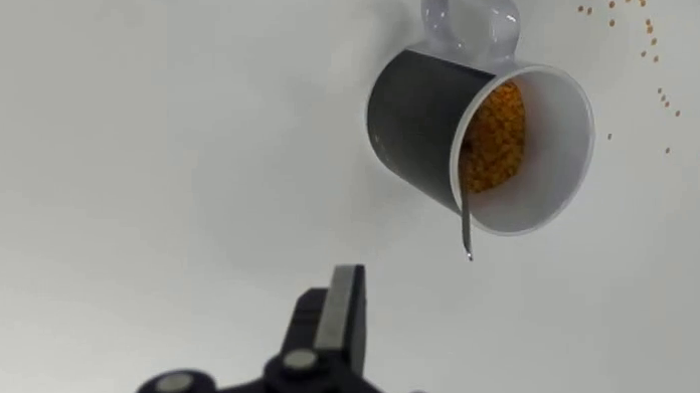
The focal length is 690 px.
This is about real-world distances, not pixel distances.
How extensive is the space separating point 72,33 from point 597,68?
328 millimetres

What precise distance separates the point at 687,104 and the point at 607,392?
260 millimetres

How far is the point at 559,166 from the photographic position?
366 millimetres

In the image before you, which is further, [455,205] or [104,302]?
[104,302]

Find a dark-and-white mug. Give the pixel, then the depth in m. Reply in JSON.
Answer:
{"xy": [418, 122], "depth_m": 0.349}

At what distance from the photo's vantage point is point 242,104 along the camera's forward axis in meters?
0.37

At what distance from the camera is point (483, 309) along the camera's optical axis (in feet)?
1.62

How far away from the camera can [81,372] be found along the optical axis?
38.5cm

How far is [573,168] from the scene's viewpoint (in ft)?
1.18

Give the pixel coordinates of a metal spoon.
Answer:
[467, 230]

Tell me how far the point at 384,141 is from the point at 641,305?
0.32 meters

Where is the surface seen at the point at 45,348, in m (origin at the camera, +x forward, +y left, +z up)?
(0.374, 0.157, -0.079)

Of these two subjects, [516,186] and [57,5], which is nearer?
[57,5]

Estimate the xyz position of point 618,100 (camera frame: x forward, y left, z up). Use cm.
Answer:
(48.3, -19.4, 7.0)

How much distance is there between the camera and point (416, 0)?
39.3 centimetres

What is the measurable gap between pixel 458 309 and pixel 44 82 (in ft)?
0.97

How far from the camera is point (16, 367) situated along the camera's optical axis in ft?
1.22

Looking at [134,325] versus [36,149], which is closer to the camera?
[36,149]

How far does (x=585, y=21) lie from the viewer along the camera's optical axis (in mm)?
448
